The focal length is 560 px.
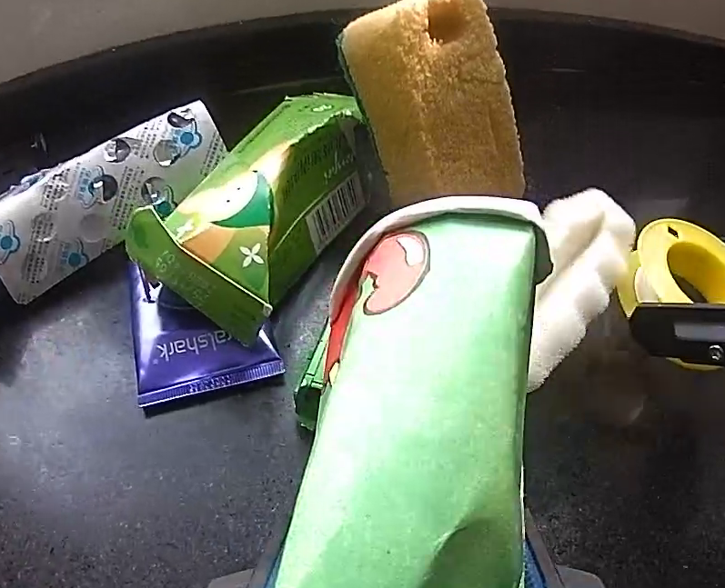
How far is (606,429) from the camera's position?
0.610 ft

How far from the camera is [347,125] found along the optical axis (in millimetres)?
213

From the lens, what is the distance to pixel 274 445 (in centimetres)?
17.6

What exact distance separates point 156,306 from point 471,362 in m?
0.15

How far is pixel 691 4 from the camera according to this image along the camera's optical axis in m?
0.35

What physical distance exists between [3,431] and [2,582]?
0.06 m

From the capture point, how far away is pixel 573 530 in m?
0.16

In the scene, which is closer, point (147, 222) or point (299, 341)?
point (147, 222)

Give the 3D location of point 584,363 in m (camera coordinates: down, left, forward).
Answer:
(0.025, -0.086, 0.204)

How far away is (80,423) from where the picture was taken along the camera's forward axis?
17.7 cm

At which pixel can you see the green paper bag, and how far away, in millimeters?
(415,525), 68 millimeters

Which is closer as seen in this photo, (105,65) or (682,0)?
(105,65)

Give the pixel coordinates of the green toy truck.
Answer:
[317,380]

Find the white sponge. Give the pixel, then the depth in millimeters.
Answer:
[578, 279], 171 millimeters

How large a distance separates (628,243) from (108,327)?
19.5 centimetres

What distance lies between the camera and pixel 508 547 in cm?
7.2

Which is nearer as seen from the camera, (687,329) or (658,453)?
(687,329)

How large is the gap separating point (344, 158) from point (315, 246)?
0.122ft

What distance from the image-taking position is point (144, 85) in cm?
28.6

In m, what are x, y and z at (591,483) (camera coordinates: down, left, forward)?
(0.063, -0.079, 0.172)
